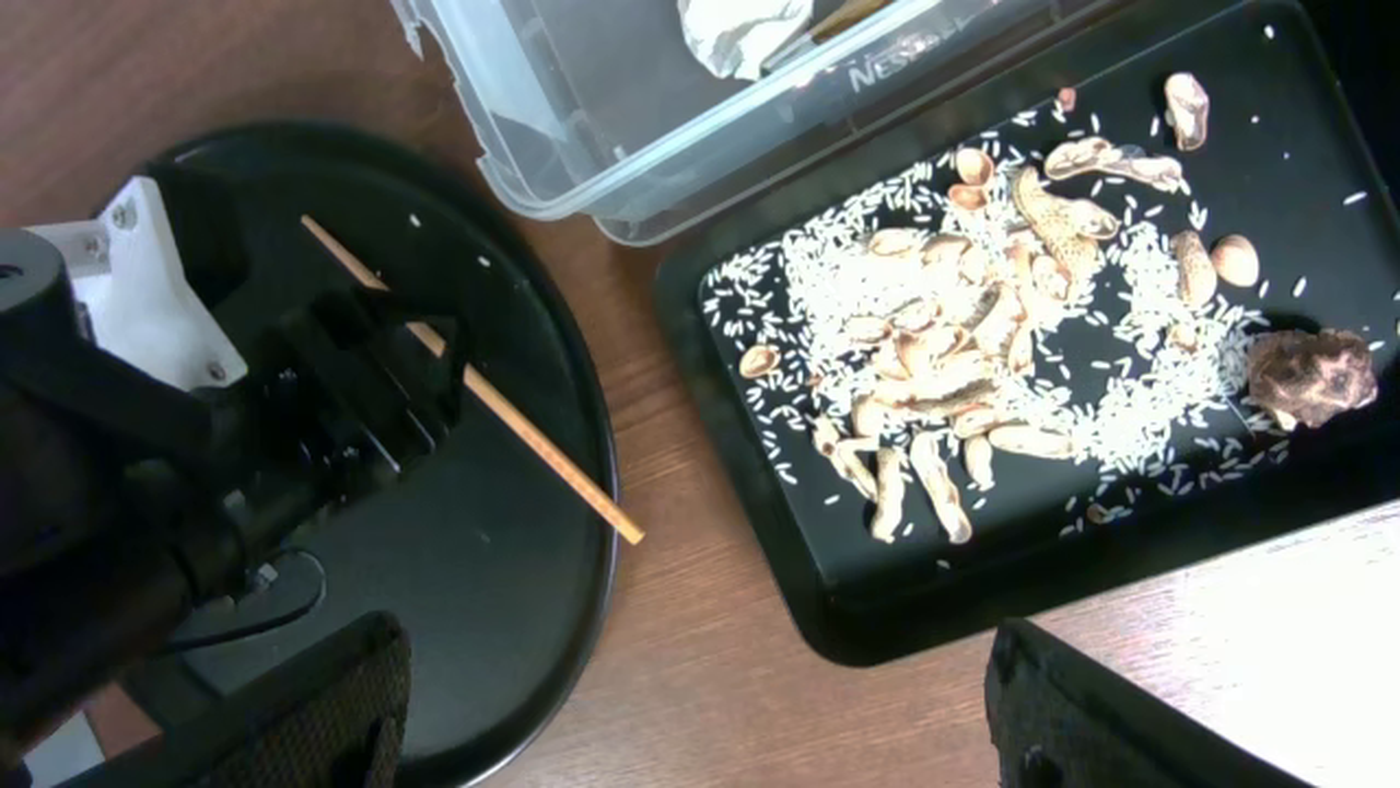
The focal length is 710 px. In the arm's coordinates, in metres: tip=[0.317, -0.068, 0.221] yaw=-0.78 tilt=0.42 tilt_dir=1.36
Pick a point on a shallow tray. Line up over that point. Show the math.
Shallow tray: pixel (906, 594)
Going straight down, the gripper lands at: (817, 433)
Error right in the picture ≈ 0.040 m
Error up in the picture ≈ -0.070 m
Picture right, in the arm's axes = (cos(yaw), sin(yaw)) = (cos(-0.78), sin(-0.78)) = (0.711, -0.703)
Picture up, in the arm's axes = (-sin(yaw), cos(yaw)) = (0.703, 0.711)
Move = error right · picture right + error up · picture up = 0.040 · (0.711, -0.703) + (-0.070) · (0.703, 0.711) = (-0.021, -0.078) m
Goal = tip + move = (0.317, -0.068) + (-0.021, -0.078) = (0.296, -0.146) m
Distance to move = √((-0.021)² + (-0.078)²) = 0.081 m
Lined up already (within 0.02 m)? 0.081 ≥ 0.02, so no
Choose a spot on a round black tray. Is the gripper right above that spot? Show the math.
Round black tray: pixel (473, 550)
Going straight down, the gripper lands at: (817, 433)
Error right in the picture ≈ -0.173 m
Error up in the picture ≈ -0.067 m
Picture right, in the arm's axes = (cos(yaw), sin(yaw)) = (cos(-0.78), sin(-0.78)) = (0.711, -0.703)
Picture up, in the arm's axes = (-sin(yaw), cos(yaw)) = (0.703, 0.711)
Move = error right · picture right + error up · picture up = -0.173 · (0.711, -0.703) + (-0.067) · (0.703, 0.711) = (-0.170, 0.074) m
Goal = tip + move = (0.317, -0.068) + (-0.170, 0.074) = (0.147, 0.006) m
Distance to move = √((-0.170)² + 0.074²) = 0.185 m
Lined up (within 0.02 m)? 0.185 ≥ 0.02, so no
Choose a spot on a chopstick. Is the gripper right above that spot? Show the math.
Chopstick: pixel (429, 338)
Going straight down, the gripper lands at: (817, 433)
Error right in the picture ≈ -0.163 m
Error up in the picture ≈ 0.041 m
Picture right, in the arm's axes = (cos(yaw), sin(yaw)) = (cos(-0.78), sin(-0.78)) = (0.711, -0.703)
Picture up, in the arm's axes = (-sin(yaw), cos(yaw)) = (0.703, 0.711)
Move = error right · picture right + error up · picture up = -0.163 · (0.711, -0.703) + 0.041 · (0.703, 0.711) = (-0.087, 0.144) m
Goal = tip + move = (0.317, -0.068) + (-0.087, 0.144) = (0.230, 0.076) m
Distance to move = √((-0.087)² + 0.144²) = 0.168 m
Lined up (within 0.02 m)? 0.168 ≥ 0.02, so no
